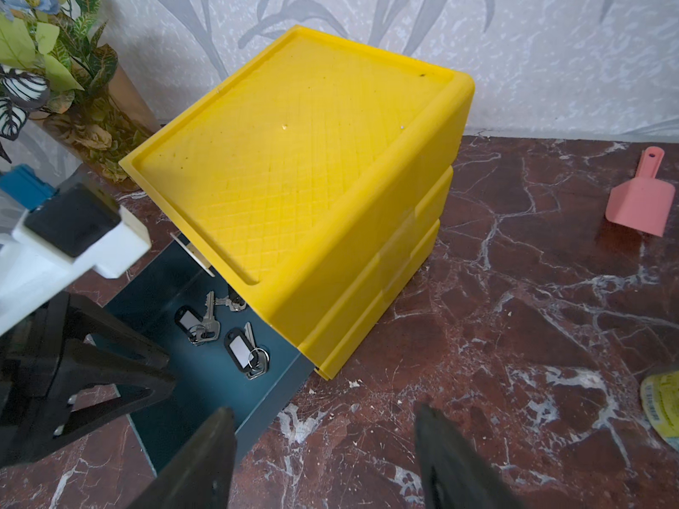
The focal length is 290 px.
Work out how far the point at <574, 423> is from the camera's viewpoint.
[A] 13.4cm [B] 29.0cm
[B]
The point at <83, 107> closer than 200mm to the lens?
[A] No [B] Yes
[A]
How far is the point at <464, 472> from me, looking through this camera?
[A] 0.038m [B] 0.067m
[B]
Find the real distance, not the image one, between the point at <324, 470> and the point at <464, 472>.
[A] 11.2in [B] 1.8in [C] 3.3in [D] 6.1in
[A]
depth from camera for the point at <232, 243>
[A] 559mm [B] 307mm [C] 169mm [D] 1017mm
[C]
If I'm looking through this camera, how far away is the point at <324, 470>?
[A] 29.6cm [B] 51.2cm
[A]
